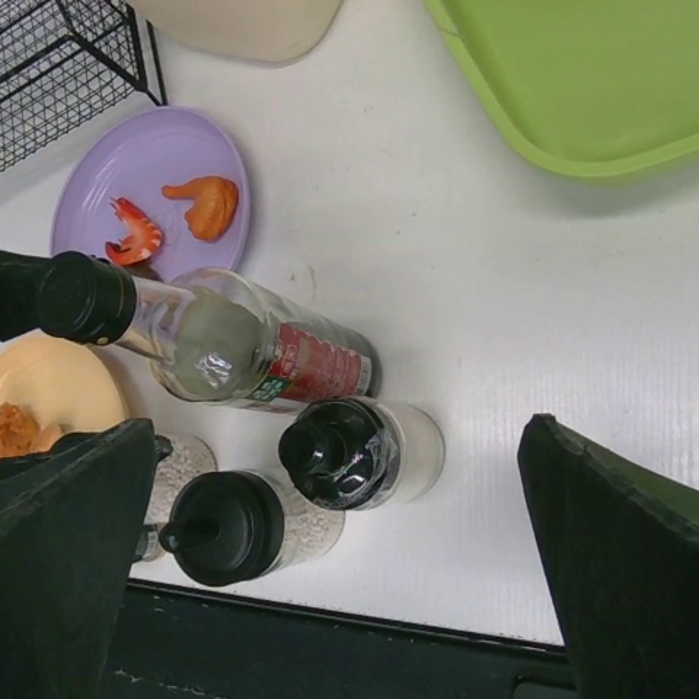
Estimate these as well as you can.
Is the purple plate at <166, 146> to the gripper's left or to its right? Left.
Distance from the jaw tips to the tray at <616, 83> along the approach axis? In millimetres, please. 303 millimetres.
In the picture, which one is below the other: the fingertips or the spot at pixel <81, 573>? The spot at pixel <81, 573>.
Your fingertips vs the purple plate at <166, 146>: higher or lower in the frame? Lower.
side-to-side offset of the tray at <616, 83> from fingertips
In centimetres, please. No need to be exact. Right by 18 centimetres.
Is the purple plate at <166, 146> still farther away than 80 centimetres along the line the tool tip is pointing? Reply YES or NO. NO.
